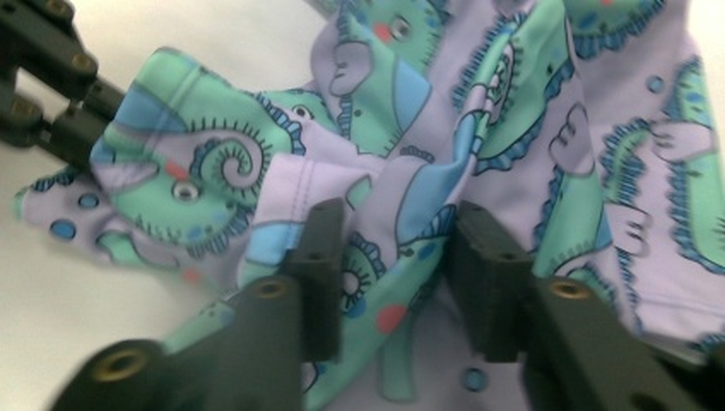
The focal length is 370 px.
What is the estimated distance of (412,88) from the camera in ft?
0.422

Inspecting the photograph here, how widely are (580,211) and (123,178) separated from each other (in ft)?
0.418

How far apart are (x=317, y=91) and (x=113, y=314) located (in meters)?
0.115

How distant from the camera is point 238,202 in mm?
110

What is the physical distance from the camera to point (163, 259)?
0.427ft

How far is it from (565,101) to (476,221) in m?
0.056

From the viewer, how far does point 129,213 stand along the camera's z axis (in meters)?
0.100

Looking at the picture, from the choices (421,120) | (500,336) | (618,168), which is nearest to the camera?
(500,336)

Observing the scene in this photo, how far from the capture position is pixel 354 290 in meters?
0.090

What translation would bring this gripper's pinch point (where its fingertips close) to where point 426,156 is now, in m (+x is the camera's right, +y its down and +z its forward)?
(0.012, -0.022, 0.009)

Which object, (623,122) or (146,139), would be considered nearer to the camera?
(146,139)

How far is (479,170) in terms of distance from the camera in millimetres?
107

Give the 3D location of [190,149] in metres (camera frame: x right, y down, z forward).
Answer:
(-0.049, -0.016, 0.105)

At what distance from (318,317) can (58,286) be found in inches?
4.78

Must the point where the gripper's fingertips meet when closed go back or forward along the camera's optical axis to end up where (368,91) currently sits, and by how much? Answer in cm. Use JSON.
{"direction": "forward", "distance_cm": 2.3}

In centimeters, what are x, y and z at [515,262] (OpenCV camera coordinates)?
(3.0, 1.1, 7.2)

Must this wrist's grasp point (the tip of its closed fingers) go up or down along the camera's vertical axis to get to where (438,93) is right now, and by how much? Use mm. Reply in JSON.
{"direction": "up", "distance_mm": 45}

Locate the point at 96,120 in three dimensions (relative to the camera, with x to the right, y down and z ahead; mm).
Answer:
(-97, -31, 135)

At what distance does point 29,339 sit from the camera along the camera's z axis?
0.127 meters

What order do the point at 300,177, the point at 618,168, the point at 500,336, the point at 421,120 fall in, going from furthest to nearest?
the point at 618,168 → the point at 421,120 → the point at 300,177 → the point at 500,336

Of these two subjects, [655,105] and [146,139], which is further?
[655,105]

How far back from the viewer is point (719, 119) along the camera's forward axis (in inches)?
6.88

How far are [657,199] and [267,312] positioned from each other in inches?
6.48

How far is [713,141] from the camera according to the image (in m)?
0.160

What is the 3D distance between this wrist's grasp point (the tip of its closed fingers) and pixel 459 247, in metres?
0.029

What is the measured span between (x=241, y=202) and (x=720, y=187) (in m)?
0.186

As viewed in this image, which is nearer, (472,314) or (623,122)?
(472,314)
